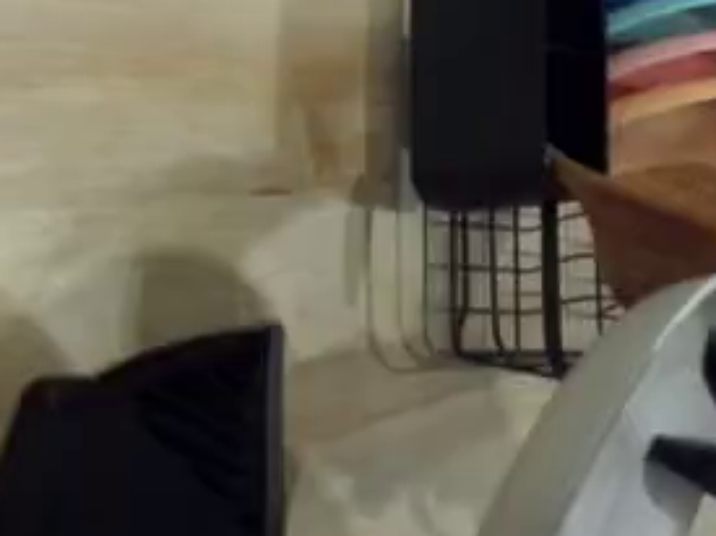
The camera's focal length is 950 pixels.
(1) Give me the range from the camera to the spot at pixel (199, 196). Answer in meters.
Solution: Close to 0.461 m.
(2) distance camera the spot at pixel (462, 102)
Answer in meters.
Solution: That's 0.490 m.
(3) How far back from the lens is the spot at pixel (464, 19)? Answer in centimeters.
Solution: Depth: 48.9 cm.
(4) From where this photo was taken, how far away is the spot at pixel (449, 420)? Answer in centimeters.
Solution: It's roughly 61.1 cm from the lens.
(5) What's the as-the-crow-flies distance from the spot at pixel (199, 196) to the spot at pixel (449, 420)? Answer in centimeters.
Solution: About 24.1 cm, straight-line.
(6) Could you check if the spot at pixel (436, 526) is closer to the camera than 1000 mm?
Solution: Yep
